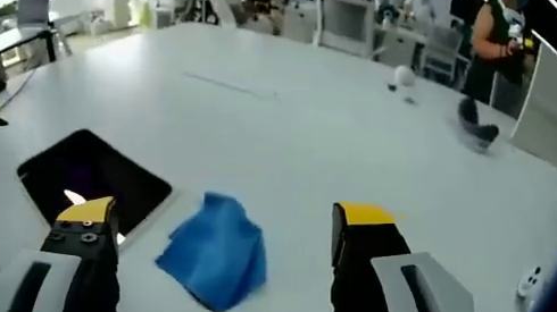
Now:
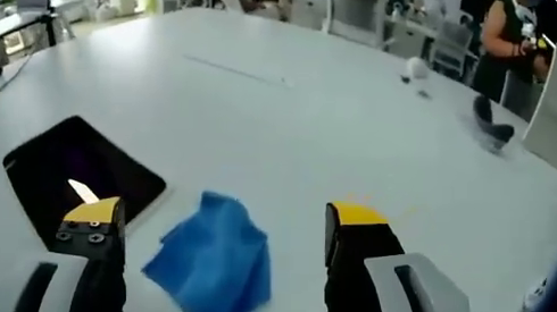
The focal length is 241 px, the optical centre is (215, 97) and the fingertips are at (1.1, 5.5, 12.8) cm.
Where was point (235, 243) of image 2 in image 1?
[234, 237]
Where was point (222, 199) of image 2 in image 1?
[222, 198]
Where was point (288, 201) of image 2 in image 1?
[280, 200]
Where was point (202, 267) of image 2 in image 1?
[207, 258]
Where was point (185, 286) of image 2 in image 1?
[193, 275]
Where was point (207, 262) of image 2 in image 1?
[210, 254]
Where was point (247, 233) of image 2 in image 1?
[244, 227]
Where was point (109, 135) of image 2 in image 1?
[116, 146]
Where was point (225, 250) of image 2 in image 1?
[226, 242]
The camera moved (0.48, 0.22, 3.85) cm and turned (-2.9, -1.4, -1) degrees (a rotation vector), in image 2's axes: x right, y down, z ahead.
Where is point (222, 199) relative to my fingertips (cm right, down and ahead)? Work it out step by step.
Match in image 1: (222, 198)
Lens distortion: too large to triangulate
Estimated depth ~ 21.5 cm
Right of the camera ~ 0.6 cm
Down from the camera ~ 9.7 cm
From the fingertips = (right, down, depth) - fingertips = (0.6, 9.7, 21.5) - (1.1, 5.5, 12.8) = (-0.5, 4.2, 8.7) cm
If I closed now, would that point be between the fingertips? no
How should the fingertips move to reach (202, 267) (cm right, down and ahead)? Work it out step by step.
Match in image 1: (207, 258)
Lens distortion: too large to triangulate
Estimated depth ~ 16.3 cm
Right of the camera ~ -1.1 cm
Down from the camera ~ 14.1 cm
From the fingertips = (right, down, depth) - fingertips = (-1.1, 14.1, 16.3) - (1.1, 5.5, 12.8) = (-2.2, 8.6, 3.5) cm
If I closed now, would that point be between the fingertips? no
